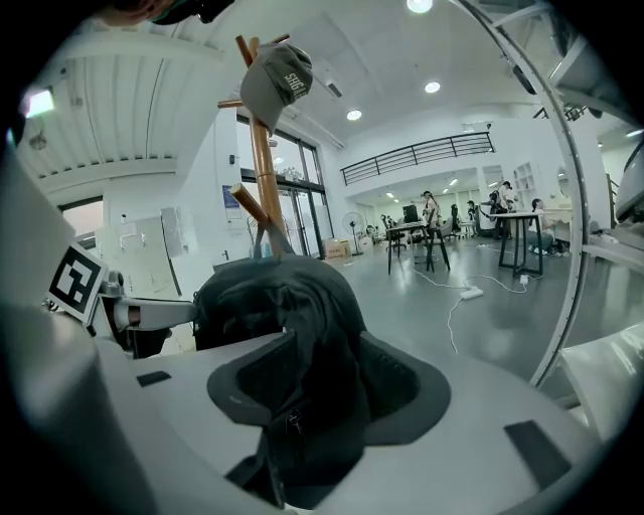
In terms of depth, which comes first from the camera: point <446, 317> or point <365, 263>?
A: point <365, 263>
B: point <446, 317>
B
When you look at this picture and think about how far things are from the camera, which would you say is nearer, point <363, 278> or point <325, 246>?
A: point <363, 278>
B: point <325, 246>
A
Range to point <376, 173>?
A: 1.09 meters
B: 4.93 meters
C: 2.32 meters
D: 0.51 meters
B
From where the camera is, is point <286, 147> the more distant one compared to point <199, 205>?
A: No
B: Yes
B
